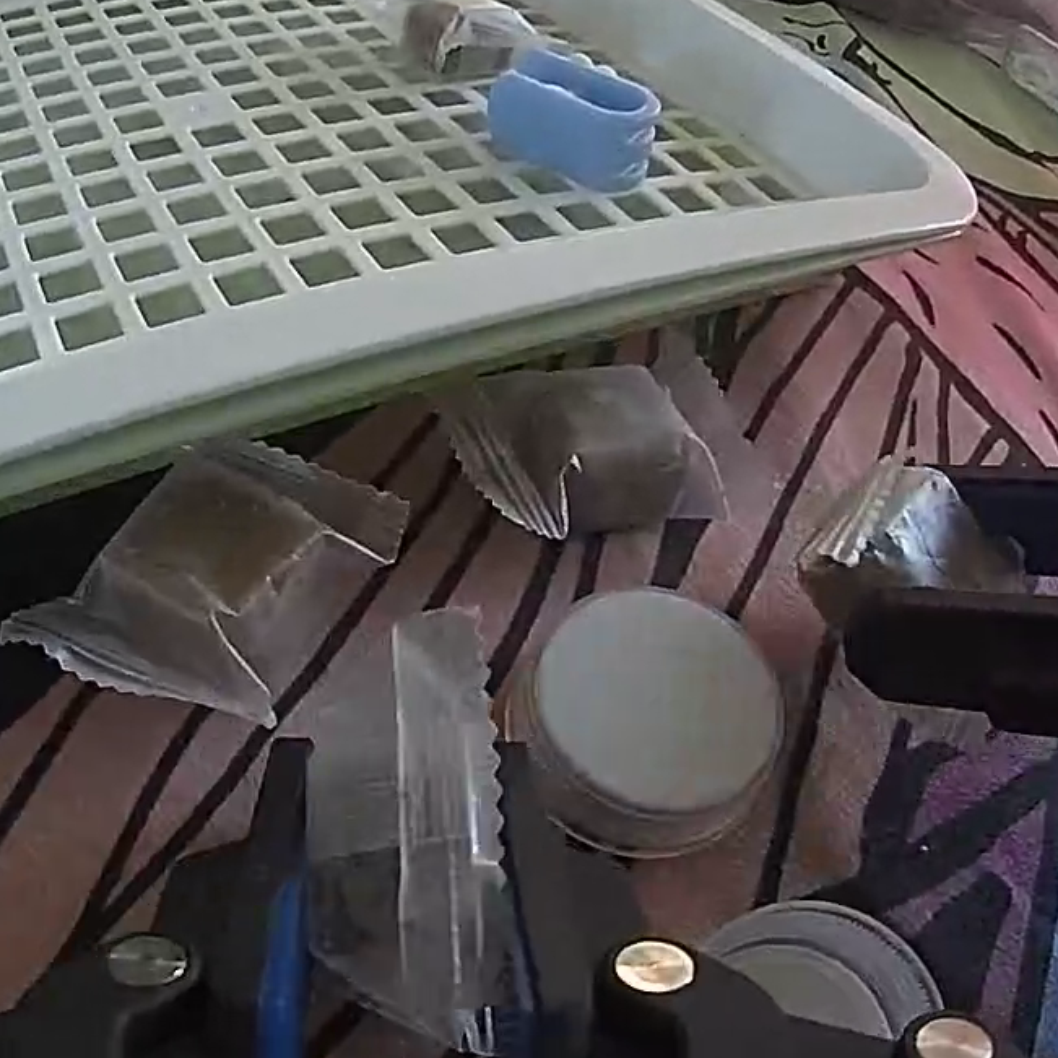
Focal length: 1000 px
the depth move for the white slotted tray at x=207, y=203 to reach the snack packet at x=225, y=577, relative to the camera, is closer
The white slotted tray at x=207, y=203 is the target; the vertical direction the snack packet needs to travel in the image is up.
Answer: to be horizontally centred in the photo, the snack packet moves right.
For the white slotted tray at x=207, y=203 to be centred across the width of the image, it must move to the right.
